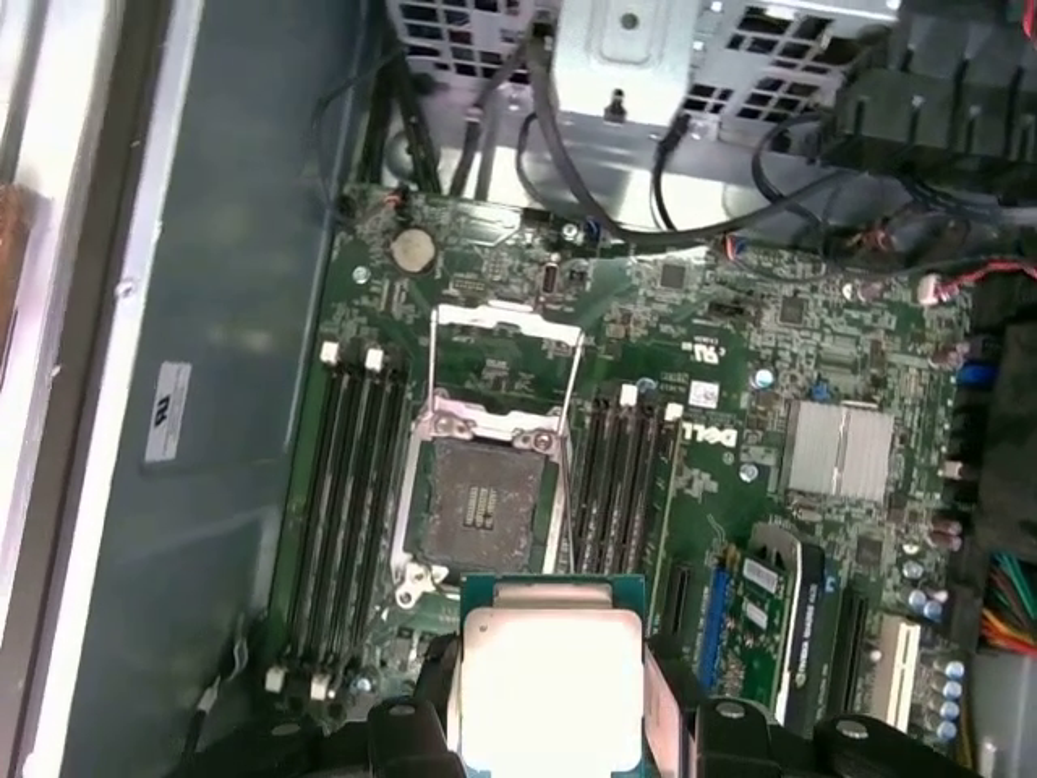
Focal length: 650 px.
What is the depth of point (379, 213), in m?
0.307
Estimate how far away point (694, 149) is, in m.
0.321
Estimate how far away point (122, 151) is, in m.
0.154
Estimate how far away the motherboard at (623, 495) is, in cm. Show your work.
Actual size ≈ 30.7 cm
Endpoints: (295, 447), (953, 544)
Size in the image = √((953 − 295)² + (544 − 447)²) = 665 px
Depth = focal length × actual size ÷ size in the image = 650 × 30.7 ÷ 665 = 30.0 cm
